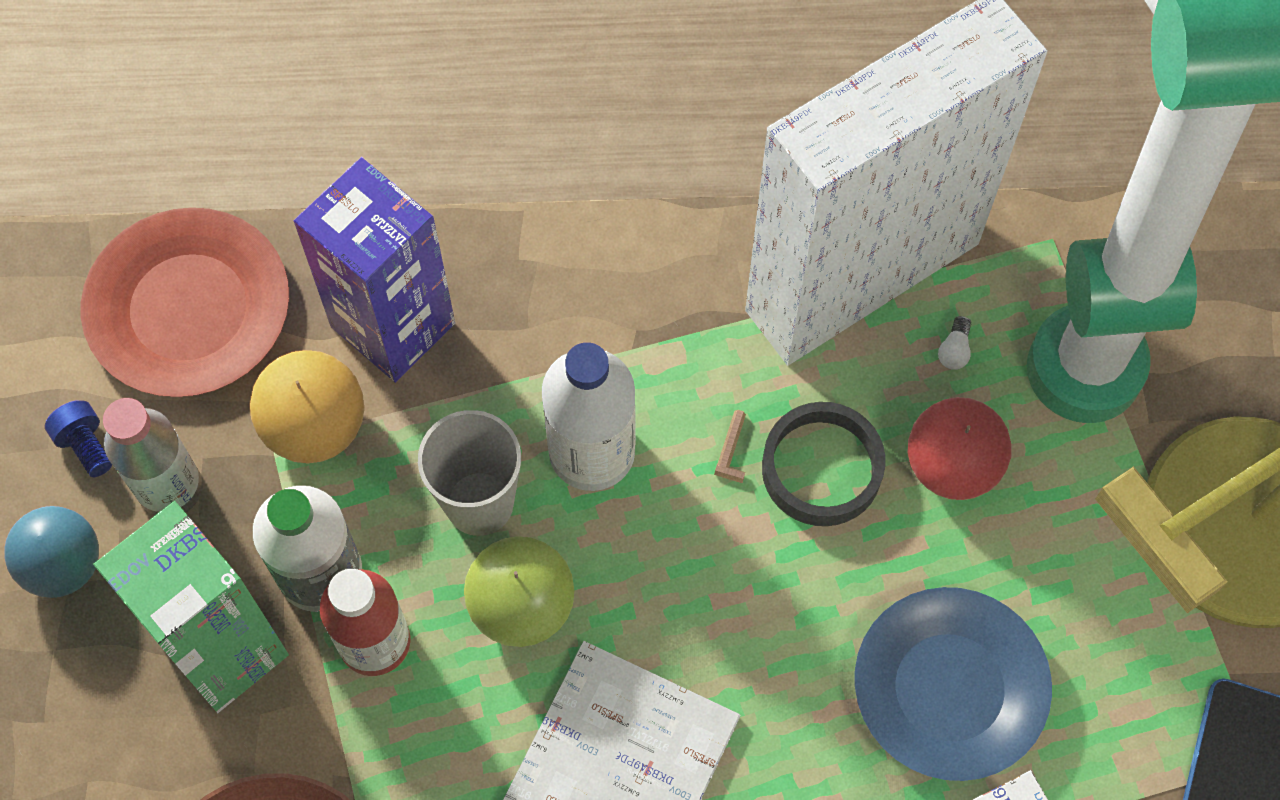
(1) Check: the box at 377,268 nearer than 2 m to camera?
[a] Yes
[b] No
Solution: [a]
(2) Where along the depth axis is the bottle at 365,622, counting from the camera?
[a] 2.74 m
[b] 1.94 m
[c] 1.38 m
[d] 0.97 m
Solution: [c]
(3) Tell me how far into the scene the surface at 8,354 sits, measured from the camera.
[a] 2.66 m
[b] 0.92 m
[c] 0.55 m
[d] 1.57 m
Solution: [d]
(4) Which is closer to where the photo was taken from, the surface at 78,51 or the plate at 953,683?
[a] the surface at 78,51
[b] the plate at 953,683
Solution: [b]
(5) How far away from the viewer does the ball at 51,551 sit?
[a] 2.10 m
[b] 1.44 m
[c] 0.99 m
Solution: [b]
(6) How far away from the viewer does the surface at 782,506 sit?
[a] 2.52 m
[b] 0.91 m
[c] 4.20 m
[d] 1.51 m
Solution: [d]
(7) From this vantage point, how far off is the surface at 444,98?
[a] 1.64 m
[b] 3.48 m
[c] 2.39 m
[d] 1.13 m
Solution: [c]
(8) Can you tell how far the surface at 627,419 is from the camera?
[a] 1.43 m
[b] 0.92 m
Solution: [a]
